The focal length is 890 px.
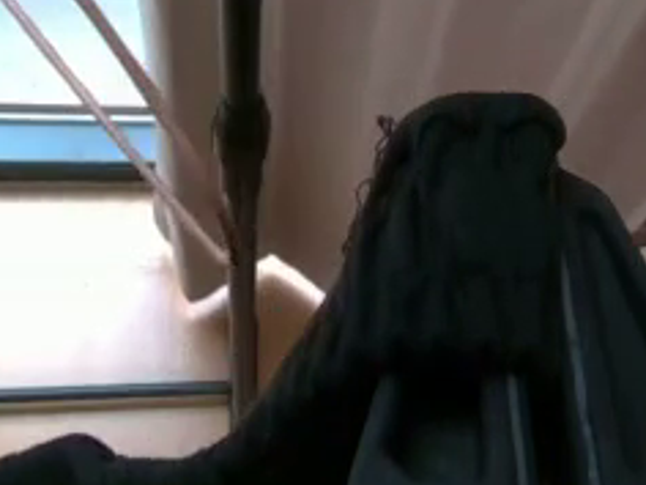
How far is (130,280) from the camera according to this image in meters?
1.371

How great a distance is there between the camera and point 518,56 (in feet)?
3.019

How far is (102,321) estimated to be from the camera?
1.337 metres

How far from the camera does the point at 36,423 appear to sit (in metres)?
1.253

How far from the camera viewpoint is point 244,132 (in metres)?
0.517

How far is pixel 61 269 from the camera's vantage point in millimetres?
1363

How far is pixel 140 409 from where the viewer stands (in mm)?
1281

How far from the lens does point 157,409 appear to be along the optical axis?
1.284 metres

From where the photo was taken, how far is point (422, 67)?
0.939 metres
